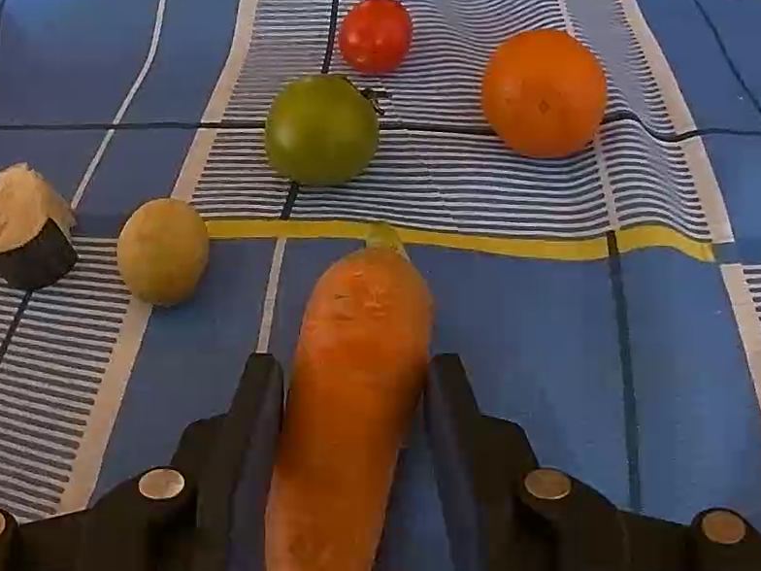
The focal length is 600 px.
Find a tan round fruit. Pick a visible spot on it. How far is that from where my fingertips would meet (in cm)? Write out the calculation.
Where the fingertips would meet: pixel (356, 375), depth ≈ 12.9 cm
Tan round fruit: pixel (162, 245), depth ≈ 15.0 cm
Forward = object depth - fingertip depth = 15.0 - 12.9 = 2.1 cm
Right of the fingertips ≈ -5.0 cm
Down from the fingertips ≈ -2.8 cm
Straight-line distance = √(forward² + right² + down²) = √(2.1² + (-5.0)² + (-2.8)²) = 6.1 cm
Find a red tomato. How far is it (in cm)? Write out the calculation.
Pixel: (378, 25)
Opposite edges: (338, 34), (411, 34)
Size in pixels = 411 - 338 = 73 px
Actual size ≈ 2.6 cm
Distance = focal length · actual size / size in pixels = 600 · 2.6 / 73 = 21.4 cm
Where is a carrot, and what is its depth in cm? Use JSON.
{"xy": [362, 354], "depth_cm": 11.1}
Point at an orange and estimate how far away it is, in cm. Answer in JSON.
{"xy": [545, 87], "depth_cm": 16.1}
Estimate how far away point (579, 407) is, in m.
0.13
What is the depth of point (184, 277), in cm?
15.2
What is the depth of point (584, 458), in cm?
12.0
